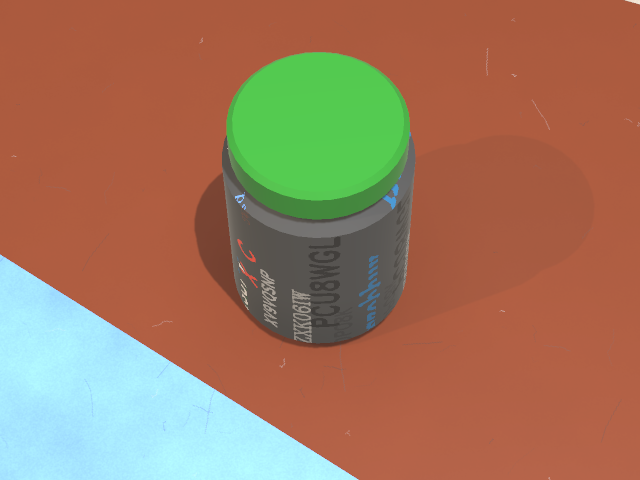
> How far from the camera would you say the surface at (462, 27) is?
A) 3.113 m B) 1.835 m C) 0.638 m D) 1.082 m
C) 0.638 m
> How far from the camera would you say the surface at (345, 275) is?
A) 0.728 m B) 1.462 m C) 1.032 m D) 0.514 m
D) 0.514 m
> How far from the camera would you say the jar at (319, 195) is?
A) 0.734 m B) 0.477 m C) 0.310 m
B) 0.477 m
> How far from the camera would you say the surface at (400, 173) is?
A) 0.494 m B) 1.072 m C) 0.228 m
A) 0.494 m
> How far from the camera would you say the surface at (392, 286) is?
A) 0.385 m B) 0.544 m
B) 0.544 m
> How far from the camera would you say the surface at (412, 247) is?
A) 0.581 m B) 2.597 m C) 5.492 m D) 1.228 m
A) 0.581 m
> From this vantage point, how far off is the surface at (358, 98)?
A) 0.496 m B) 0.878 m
A) 0.496 m
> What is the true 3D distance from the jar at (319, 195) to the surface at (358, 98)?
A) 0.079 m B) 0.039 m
B) 0.039 m
